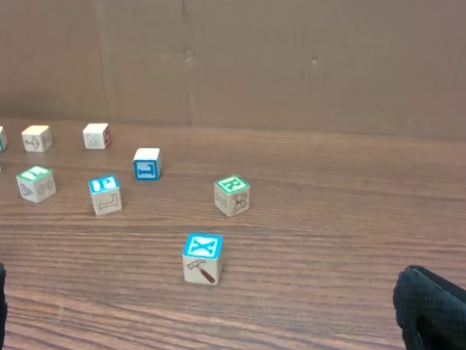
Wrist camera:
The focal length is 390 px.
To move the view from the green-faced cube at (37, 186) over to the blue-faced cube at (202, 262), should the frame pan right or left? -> right
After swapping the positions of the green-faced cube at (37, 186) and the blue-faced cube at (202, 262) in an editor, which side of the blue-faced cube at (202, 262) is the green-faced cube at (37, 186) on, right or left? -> right
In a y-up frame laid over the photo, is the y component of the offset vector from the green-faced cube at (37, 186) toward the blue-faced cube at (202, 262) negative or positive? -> negative
